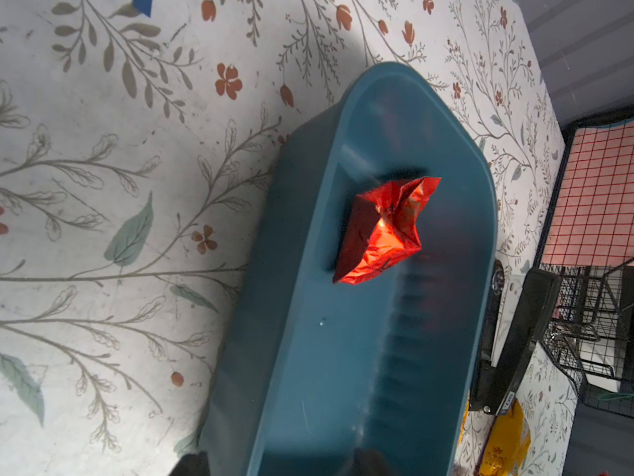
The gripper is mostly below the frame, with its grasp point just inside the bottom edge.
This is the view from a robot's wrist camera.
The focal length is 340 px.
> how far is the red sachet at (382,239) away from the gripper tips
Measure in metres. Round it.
0.15
